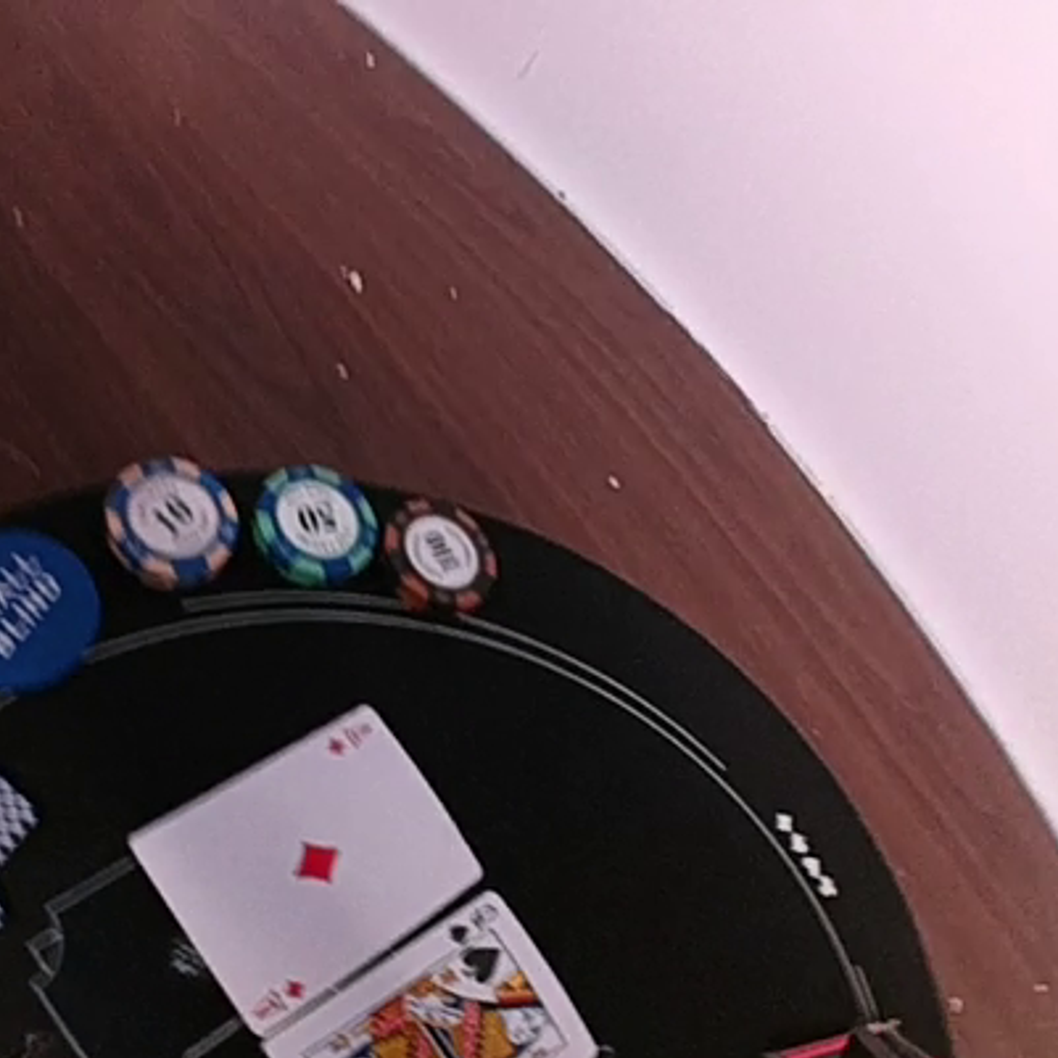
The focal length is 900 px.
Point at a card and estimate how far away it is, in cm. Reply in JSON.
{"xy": [294, 871], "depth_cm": 23.6}
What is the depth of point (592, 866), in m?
0.279
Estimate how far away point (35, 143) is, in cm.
31.6
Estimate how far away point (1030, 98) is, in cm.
30.0
